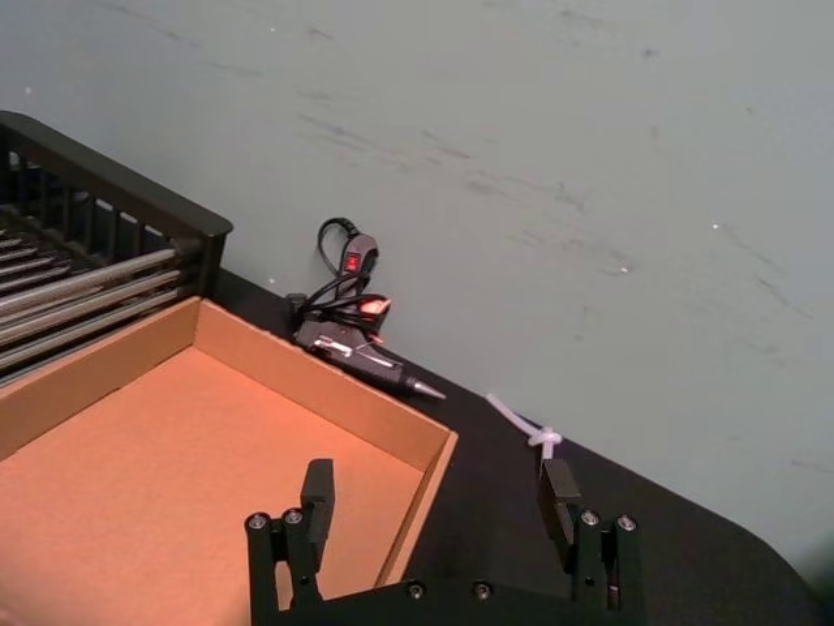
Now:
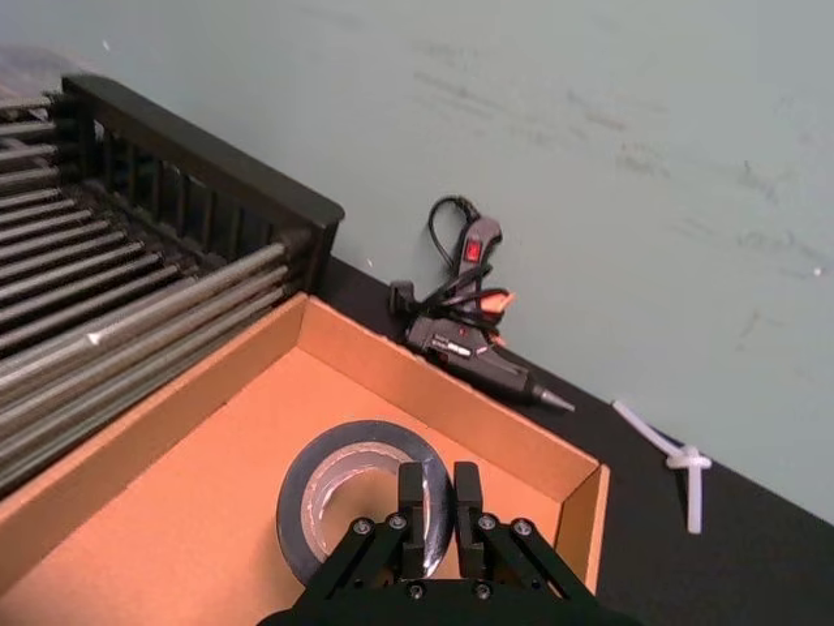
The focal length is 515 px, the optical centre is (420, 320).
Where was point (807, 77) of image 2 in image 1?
[591, 118]
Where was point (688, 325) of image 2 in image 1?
[536, 320]
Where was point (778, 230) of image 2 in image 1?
[591, 236]
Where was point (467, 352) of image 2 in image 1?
[348, 349]
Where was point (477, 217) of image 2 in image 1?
[356, 233]
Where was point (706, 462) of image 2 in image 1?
[558, 438]
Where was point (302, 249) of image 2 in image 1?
[193, 255]
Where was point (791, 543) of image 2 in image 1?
[631, 503]
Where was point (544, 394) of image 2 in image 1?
[416, 384]
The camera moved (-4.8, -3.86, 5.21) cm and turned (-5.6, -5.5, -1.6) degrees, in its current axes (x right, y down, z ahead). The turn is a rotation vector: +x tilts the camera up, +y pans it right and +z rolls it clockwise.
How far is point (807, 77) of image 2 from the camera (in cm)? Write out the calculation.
Same point in image 1: (591, 118)
Lens distortion: small
Without the rotation = (591, 118) rotated by (5.6, 5.5, 1.6) degrees = (664, 54)
Disparity in x = 664 - 807 = -143 px
Pixels from centre = 664 - 420 = 244 px
Depth = (focal length * move right - pixels from centre * move ahead) / disparity = (515 * (-4.8) - 244 * 5.21) / (-143) = (-2472 - 1271.24) / (-143) = -3743.24 / (-143) = 26.2 cm
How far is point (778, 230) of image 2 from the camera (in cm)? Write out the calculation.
Same point in image 1: (591, 236)
Lens distortion: small
Without the rotation = (591, 236) rotated by (5.6, 5.5, 1.6) degrees = (655, 185)
Disparity in x = 655 - 778 = -123 px
Pixels from centre = 655 - 420 = 235 px
Depth = (focal length * move right - pixels from centre * move ahead) / disparity = (515 * (-4.8) - 235 * 5.21) / (-123) = (-2472 - 1224.35) / (-123) = -3696.35 / (-123) = 30.1 cm
